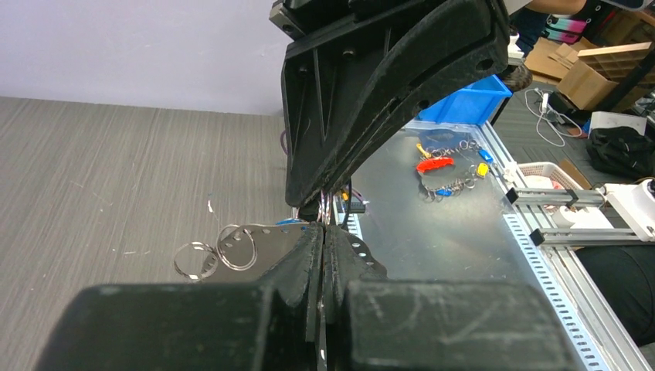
1. the depth at the spot at pixel (134, 21)?
65.4 cm.
2. the depth at the spot at pixel (602, 199)?
79.8 cm.
3. the depth at the spot at pixel (205, 168)?
67.5 cm.
4. the depth at the spot at pixel (170, 141)?
70.6 cm.
5. the depth at the spot at pixel (395, 246)?
63.0 cm.
6. the depth at the spot at pixel (602, 158)?
242.5 cm.
